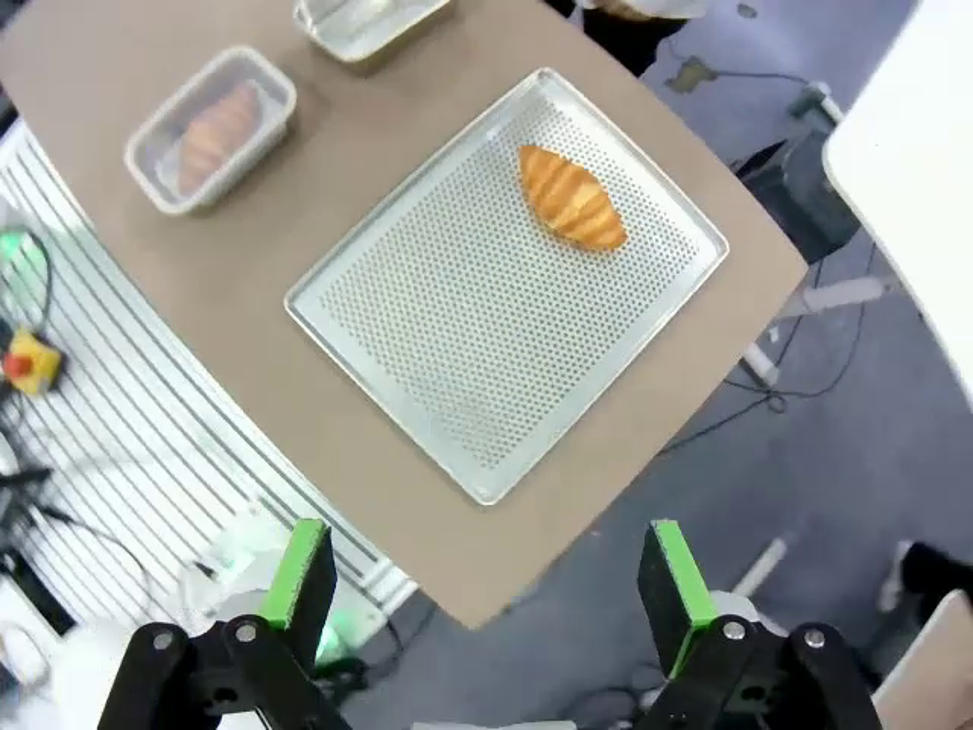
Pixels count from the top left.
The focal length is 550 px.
Query: If the golden croissant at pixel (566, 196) rested centered on top of the perforated silver metal tray at pixel (484, 330), would it hide the perforated silver metal tray at pixel (484, 330) from a camera looking straight down?
Result: no
Query: Would someone be mistaken to describe the perforated silver metal tray at pixel (484, 330) as smaller than the golden croissant?
Result: yes
